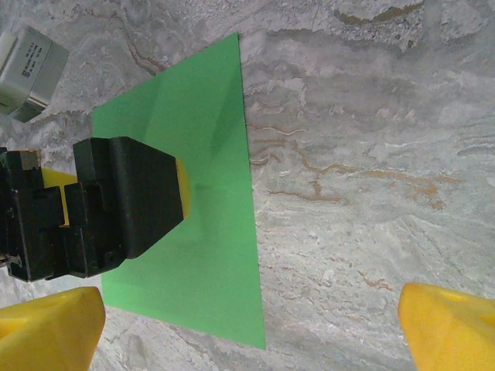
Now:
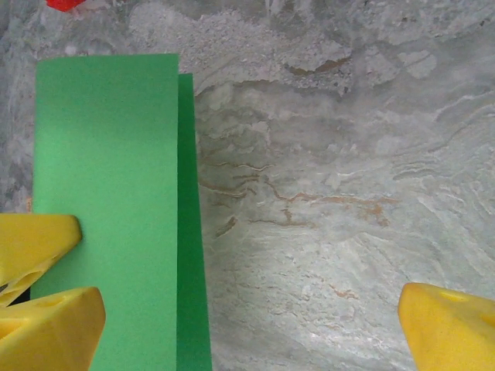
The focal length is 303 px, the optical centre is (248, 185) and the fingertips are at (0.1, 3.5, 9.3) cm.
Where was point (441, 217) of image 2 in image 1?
out of view
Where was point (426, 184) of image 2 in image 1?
out of view
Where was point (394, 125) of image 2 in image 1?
[469, 89]
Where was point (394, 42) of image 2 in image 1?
out of view
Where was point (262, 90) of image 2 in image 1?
[302, 41]
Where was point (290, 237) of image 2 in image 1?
[316, 214]
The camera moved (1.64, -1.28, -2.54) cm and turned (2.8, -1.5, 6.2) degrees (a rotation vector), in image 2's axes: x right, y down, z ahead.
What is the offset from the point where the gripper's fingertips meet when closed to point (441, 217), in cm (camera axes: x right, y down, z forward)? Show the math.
Match in image 1: out of view, so can't triangulate
Depth by eye ≈ 13.3 cm
Right of the camera = (x - centre x) × depth / focal length = (441 - 248) × 13.3 / 303 = 8.5 cm
Down from the camera = (y - centre y) × depth / focal length = (217 - 185) × 13.3 / 303 = 1.4 cm
From the fingertips = (right, down, depth) - fingertips = (8.5, 1.4, 13.3) - (0.1, 3.5, 9.3) = (8.4, -2.1, 4.0) cm
Between the fingers? no
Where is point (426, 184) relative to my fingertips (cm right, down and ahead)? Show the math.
Match in image 1: out of view, so can't triangulate
Depth by eye ≈ 13.6 cm
Right of the camera = (x - centre x) × depth / focal length = (426 - 248) × 13.6 / 303 = 8.0 cm
Down from the camera = (y - centre y) × depth / focal length = (184 - 185) × 13.6 / 303 = 0.0 cm
From the fingertips = (right, down, depth) - fingertips = (8.0, 0.0, 13.6) - (0.1, 3.5, 9.3) = (7.9, -3.5, 4.3) cm
Between the fingers? no
